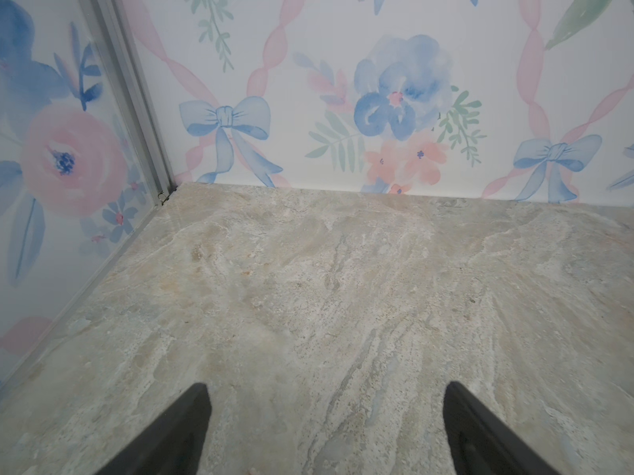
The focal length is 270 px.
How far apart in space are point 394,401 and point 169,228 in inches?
13.44

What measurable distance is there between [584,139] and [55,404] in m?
0.75

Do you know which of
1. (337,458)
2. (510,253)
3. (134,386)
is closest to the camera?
(337,458)

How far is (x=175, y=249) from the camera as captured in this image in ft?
1.13

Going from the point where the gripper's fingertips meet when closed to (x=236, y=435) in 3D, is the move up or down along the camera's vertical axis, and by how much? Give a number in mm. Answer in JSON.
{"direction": "down", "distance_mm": 84}

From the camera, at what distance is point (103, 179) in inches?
14.72

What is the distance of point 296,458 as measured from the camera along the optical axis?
7.29 inches

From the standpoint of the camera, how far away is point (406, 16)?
0.36 m

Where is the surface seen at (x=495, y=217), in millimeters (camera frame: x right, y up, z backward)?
(294, 29, -427)

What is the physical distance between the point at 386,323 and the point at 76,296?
1.203 feet

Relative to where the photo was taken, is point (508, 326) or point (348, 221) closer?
point (508, 326)

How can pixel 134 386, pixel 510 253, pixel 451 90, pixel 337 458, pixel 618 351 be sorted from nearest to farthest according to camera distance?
pixel 337 458
pixel 134 386
pixel 618 351
pixel 510 253
pixel 451 90

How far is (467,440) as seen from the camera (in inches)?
2.94

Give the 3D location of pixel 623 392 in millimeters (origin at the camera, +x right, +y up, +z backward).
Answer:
(274, -129, -224)

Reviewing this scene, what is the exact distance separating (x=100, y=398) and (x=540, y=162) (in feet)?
2.21

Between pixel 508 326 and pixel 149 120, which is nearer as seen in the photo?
pixel 508 326

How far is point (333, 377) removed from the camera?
0.23 m

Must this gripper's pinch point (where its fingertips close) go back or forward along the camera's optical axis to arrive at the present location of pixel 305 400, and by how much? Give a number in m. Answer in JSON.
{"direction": "forward", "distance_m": 0.122}

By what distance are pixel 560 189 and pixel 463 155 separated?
0.21 m

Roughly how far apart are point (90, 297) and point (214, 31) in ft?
1.14

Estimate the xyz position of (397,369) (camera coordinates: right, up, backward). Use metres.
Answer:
(0.072, -0.112, -0.234)

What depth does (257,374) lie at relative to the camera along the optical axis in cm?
22.9

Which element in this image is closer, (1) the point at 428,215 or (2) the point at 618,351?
(2) the point at 618,351

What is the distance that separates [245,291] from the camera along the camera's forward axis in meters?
0.30

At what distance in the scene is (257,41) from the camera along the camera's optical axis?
379 millimetres

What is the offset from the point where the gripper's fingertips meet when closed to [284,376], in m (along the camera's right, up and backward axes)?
(-0.030, -0.060, -0.136)

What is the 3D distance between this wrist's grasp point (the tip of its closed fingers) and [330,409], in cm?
13.9
